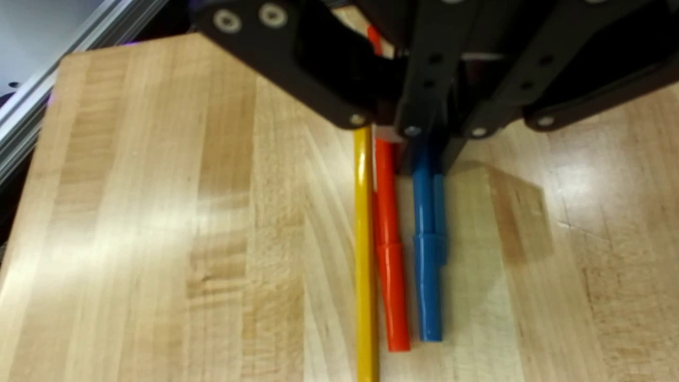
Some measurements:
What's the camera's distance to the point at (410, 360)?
12.8 centimetres.
